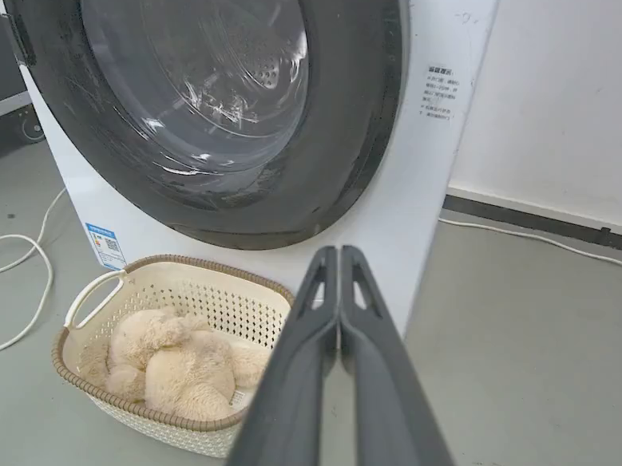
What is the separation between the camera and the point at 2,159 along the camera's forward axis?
121.5cm

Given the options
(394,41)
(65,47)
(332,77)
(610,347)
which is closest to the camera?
(394,41)

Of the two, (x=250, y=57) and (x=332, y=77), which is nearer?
(x=332, y=77)

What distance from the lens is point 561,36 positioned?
71.1 cm

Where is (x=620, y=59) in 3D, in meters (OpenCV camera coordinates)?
(0.580, -0.327, 0.693)

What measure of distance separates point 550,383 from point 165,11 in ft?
2.602

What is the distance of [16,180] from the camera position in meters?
1.120

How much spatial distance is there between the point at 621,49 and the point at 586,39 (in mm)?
66

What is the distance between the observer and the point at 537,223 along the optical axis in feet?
3.077

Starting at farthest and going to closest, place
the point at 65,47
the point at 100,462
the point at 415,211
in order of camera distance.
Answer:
the point at 100,462, the point at 65,47, the point at 415,211

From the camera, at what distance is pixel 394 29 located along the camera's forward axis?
303 millimetres

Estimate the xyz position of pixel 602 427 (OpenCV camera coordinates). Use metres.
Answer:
(0.455, 0.304, 0.577)

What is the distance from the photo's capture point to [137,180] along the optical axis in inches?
21.19

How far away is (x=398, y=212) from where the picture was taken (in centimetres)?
44.6

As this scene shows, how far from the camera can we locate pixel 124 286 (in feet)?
2.030

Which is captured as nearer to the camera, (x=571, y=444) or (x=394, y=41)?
(x=394, y=41)

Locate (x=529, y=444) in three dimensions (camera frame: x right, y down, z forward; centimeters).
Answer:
(32.7, 31.7, 56.2)

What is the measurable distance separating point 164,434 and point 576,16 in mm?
953

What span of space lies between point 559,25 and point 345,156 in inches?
24.53

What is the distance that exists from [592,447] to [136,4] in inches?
34.27

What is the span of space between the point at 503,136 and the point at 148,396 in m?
0.847

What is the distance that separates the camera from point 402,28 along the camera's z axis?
30.6 centimetres

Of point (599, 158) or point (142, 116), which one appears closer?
point (142, 116)
